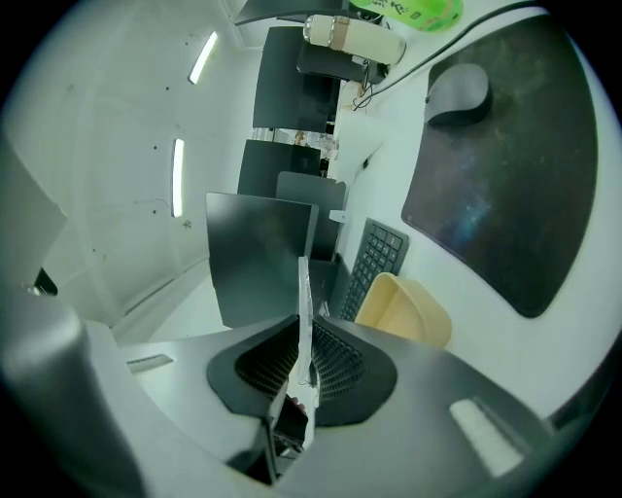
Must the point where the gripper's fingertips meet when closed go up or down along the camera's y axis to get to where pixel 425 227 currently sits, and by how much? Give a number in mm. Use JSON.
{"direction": "up", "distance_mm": 79}

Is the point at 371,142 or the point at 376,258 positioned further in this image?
the point at 371,142

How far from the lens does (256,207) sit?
1.148 feet

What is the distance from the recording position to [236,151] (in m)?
2.505

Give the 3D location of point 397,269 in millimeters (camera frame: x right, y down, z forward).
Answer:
(128, 33, 199)

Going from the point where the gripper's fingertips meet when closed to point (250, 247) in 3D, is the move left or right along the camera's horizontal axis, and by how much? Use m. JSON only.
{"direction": "left", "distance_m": 0.161}

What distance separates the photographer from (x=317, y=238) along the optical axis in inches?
21.29

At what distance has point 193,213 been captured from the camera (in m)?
2.626

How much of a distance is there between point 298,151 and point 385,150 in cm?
46.7

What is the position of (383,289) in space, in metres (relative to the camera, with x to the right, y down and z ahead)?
(0.103, 0.059, 0.192)

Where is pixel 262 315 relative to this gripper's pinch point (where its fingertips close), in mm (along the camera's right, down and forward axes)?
(-163, 187, 374)

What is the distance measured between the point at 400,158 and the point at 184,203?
11.486 feet

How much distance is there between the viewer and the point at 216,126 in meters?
2.201

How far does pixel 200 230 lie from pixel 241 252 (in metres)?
3.476

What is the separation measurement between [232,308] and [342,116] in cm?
67.6

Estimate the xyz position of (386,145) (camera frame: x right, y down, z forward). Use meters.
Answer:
(0.161, -0.219, 0.256)

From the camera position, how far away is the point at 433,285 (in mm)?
135

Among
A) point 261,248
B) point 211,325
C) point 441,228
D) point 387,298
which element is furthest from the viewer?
point 211,325

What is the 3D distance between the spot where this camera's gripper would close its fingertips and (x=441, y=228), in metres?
0.170

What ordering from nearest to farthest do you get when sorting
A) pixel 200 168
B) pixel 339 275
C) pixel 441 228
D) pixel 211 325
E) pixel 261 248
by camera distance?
pixel 441 228 → pixel 261 248 → pixel 339 275 → pixel 211 325 → pixel 200 168

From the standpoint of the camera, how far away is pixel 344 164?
1.216ft

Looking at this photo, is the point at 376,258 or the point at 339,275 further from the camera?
the point at 339,275

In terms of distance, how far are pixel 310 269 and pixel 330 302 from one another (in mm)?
145

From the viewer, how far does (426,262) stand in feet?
0.497

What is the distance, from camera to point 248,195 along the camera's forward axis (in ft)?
1.122

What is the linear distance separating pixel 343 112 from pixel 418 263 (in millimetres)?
340

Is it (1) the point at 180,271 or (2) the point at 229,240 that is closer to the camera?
(2) the point at 229,240
